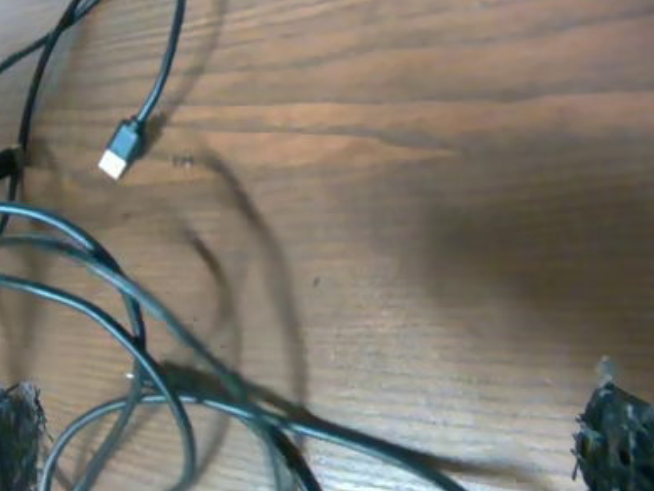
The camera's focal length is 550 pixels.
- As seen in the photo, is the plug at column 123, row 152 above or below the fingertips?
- Above.
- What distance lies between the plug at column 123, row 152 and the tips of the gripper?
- Roughly 213 millimetres.
